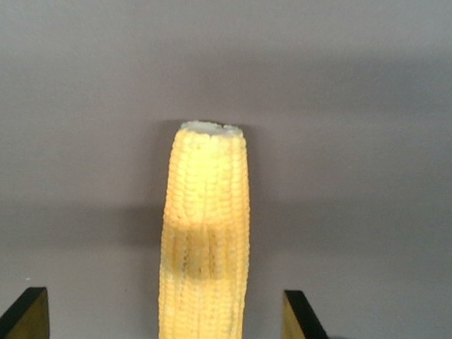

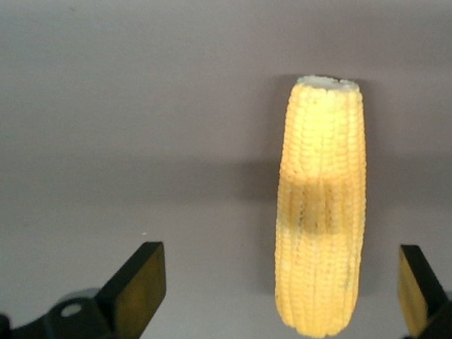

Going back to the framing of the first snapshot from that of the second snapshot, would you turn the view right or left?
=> Right
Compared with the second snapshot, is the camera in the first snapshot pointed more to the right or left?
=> Right
